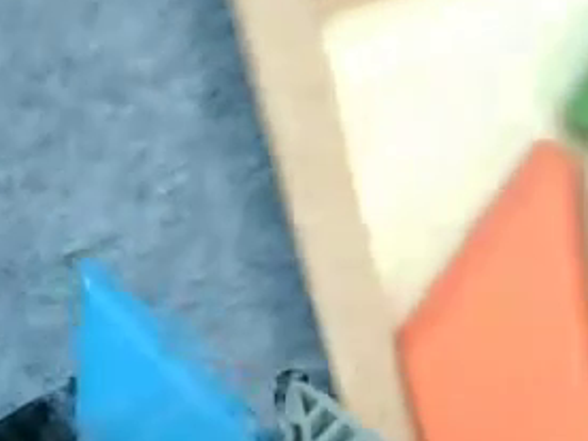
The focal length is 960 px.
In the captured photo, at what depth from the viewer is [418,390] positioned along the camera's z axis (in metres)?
0.136

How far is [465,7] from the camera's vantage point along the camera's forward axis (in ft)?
0.414

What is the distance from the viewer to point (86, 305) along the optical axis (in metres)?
0.122

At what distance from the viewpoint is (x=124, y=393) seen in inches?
4.76

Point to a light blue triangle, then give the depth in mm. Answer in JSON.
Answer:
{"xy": [126, 365], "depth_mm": 121}

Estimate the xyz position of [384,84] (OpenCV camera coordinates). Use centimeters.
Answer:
(1.1, -1.8, 12.8)

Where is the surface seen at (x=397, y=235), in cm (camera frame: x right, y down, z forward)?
(1.4, 0.2, 13.4)

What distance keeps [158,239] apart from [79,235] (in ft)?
0.037

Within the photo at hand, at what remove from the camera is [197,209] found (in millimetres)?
134

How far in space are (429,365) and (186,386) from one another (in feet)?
0.114

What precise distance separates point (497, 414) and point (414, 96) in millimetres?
45

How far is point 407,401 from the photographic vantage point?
0.138m

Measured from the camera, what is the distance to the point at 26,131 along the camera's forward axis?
0.420 feet

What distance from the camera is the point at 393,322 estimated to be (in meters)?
0.136
